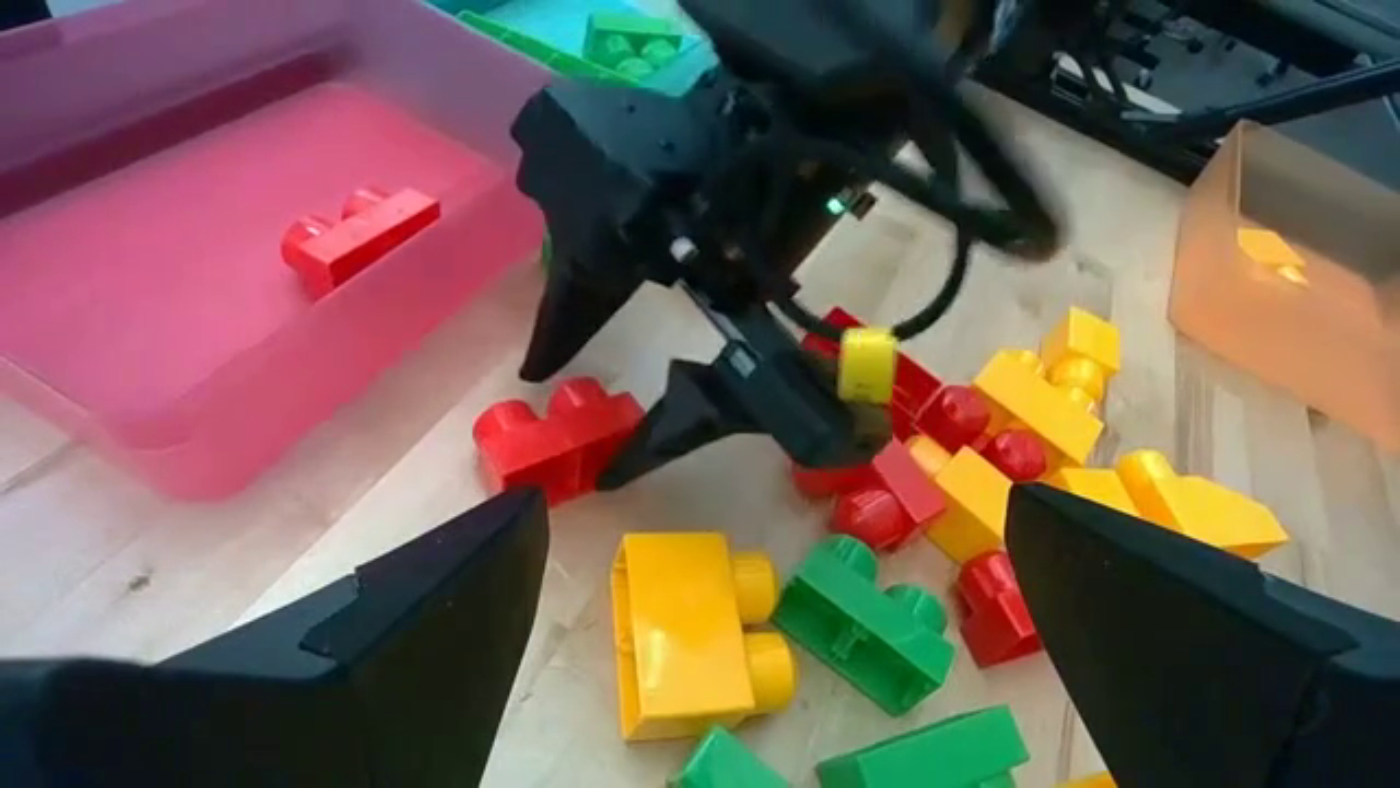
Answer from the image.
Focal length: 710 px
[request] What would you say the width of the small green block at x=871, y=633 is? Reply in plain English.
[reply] From the image, the width of the small green block at x=871, y=633 is estimated at 4.2 cm.
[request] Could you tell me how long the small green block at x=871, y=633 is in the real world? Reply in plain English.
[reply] The longest side of the small green block at x=871, y=633 is approximately 6.4 cm.
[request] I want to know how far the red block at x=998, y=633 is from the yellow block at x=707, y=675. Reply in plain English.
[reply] As the crow flies, the red block at x=998, y=633 to the yellow block at x=707, y=675 is 12.8 cm.
